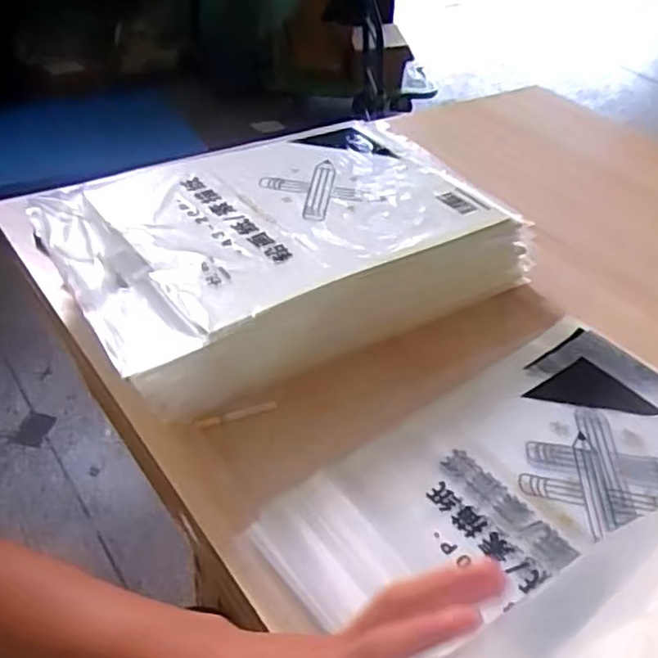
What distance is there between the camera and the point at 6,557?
414 mm

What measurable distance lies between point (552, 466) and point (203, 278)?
38.3 centimetres

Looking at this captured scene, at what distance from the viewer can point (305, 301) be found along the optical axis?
640 millimetres

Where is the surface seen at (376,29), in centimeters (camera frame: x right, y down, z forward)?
(18.4, -117.4, 256.0)

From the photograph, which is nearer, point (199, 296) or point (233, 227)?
point (199, 296)

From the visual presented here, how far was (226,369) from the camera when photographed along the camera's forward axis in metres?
0.621

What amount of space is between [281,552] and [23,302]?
156.9cm

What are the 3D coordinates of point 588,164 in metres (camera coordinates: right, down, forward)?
(0.447, -0.282, 1.125)

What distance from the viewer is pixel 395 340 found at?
2.420 feet

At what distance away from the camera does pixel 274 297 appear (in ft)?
2.039

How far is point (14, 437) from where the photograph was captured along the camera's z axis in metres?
1.556

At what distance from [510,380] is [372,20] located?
2124mm

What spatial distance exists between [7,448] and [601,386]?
4.401 ft

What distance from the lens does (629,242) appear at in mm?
1061

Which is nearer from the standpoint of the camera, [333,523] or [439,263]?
[333,523]

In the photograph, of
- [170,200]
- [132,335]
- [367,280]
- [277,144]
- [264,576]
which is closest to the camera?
[264,576]

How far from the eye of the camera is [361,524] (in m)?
0.552

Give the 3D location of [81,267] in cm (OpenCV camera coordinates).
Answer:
(-25.7, -6.4, 68.0)

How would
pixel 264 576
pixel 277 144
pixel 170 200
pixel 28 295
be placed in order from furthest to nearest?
1. pixel 28 295
2. pixel 277 144
3. pixel 170 200
4. pixel 264 576

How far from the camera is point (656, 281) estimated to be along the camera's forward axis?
1.045 meters

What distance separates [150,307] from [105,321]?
1.64 inches

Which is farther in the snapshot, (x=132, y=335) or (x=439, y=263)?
(x=439, y=263)

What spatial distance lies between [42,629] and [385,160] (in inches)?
25.72
